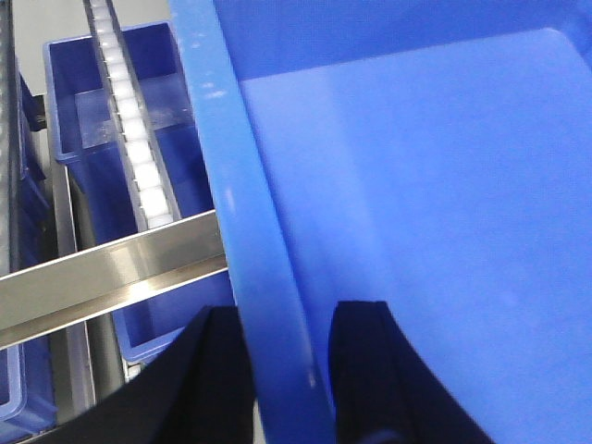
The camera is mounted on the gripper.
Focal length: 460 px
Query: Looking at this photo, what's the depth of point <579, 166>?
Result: 13.0 inches
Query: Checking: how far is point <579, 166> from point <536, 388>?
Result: 6.5 inches
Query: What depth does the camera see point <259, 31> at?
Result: 11.8 inches
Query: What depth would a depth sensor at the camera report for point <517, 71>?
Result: 14.0 inches
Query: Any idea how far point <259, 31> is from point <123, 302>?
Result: 10.6 inches
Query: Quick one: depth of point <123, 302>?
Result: 16.5 inches
